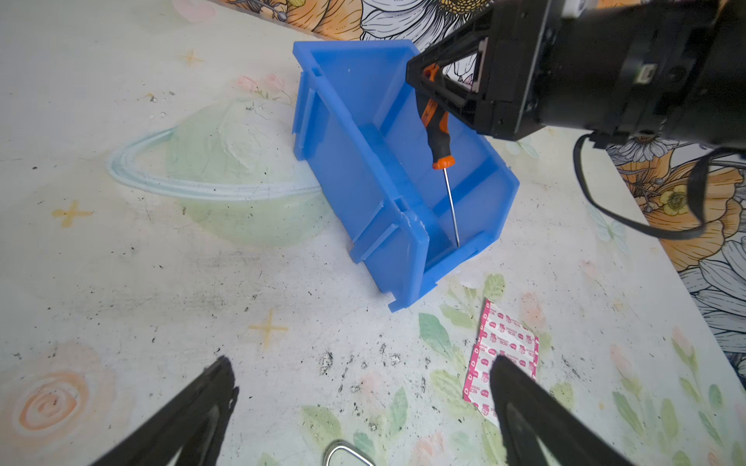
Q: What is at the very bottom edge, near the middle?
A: A curved metal loop, partly out of view
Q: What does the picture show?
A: A black robot gripper holds an orange and black screwdriver at a blue plastic bin on a pale, flower-patterned surface, with a pink and white patterned item and part of a metal object nearby.
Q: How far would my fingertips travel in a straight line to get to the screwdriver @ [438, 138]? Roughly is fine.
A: ~19 cm
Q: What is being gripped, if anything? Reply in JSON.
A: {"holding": "screwdriver"}
